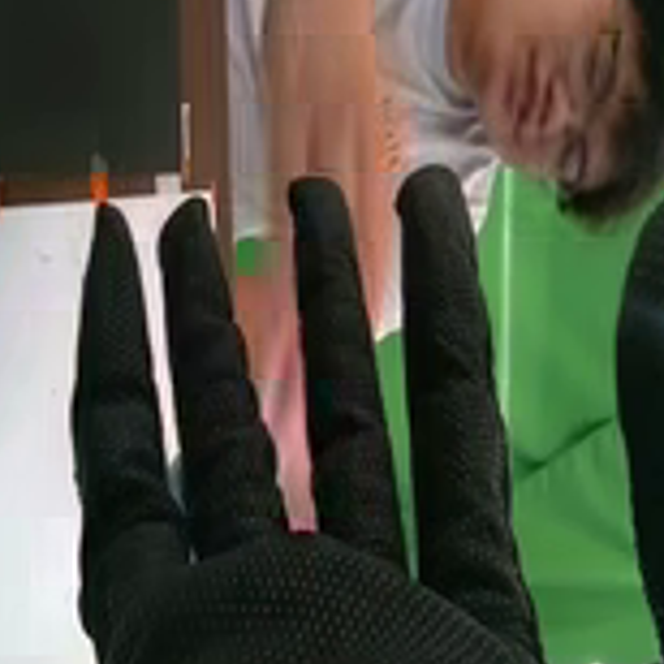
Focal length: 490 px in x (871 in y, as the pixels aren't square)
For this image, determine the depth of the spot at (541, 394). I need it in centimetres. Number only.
159.7
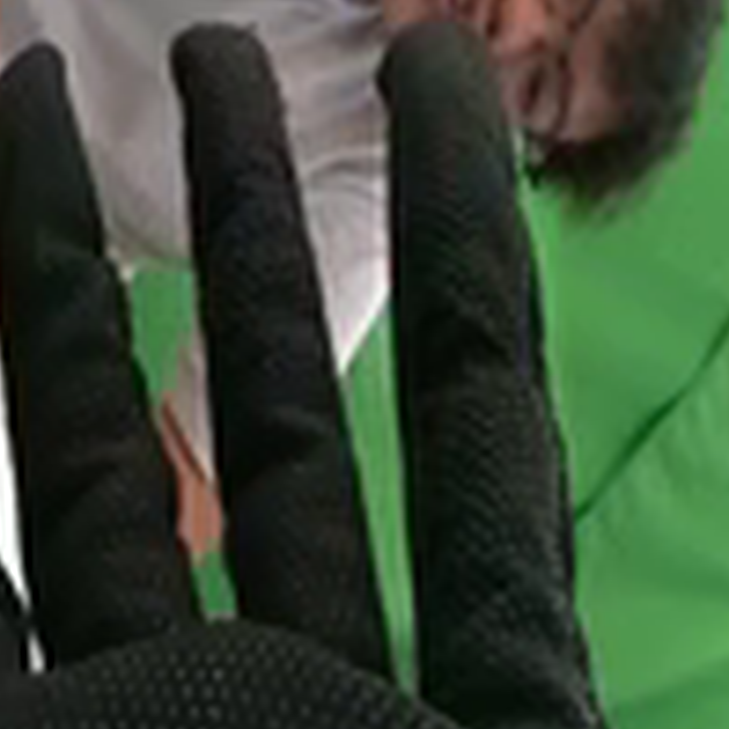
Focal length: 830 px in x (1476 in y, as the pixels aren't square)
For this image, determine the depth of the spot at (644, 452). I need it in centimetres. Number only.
174.6
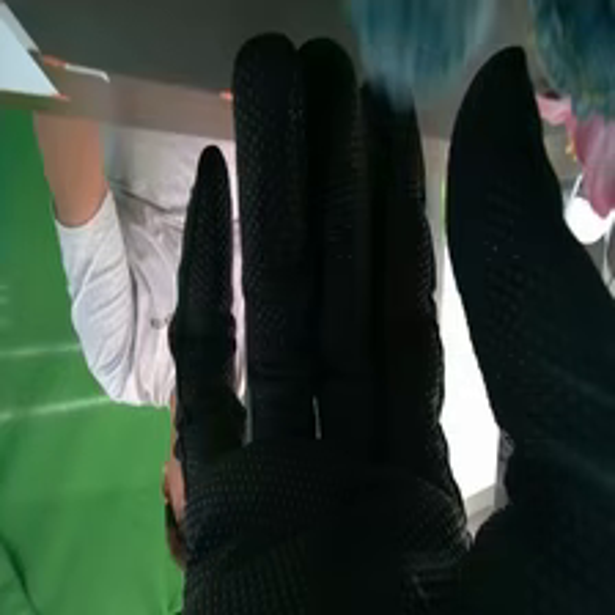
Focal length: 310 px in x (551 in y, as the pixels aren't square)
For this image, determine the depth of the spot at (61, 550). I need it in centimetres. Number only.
124.7
